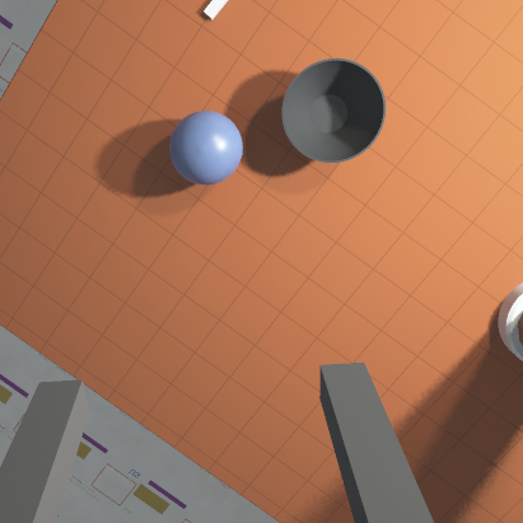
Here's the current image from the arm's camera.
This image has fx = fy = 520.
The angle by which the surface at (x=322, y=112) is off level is 0 degrees.
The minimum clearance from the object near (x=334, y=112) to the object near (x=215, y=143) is 3.9 centimeters.
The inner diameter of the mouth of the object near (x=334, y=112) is 8.4 centimeters.
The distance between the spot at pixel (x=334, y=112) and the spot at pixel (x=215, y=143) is 12.3 centimeters.
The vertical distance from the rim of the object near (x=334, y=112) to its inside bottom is 4.0 centimeters.
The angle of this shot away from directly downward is 13 degrees.
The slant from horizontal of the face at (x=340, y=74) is 58 degrees.
